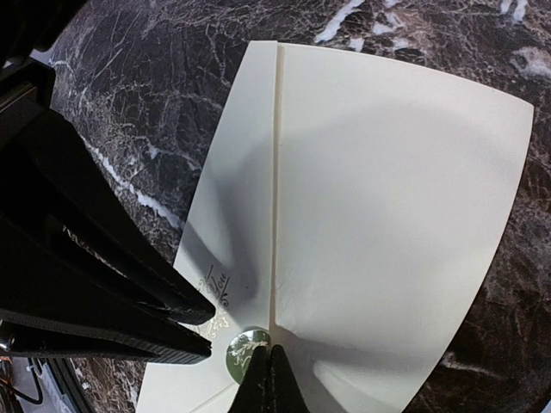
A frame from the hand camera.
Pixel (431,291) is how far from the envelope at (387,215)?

1.0 in

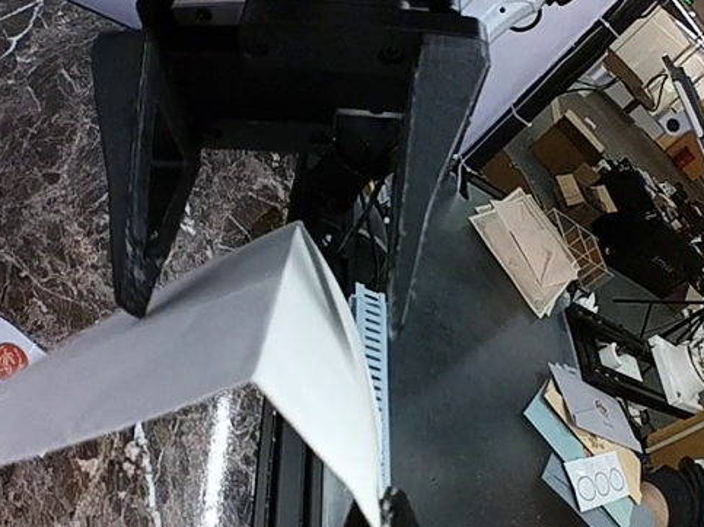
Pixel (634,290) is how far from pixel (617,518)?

128.5 in

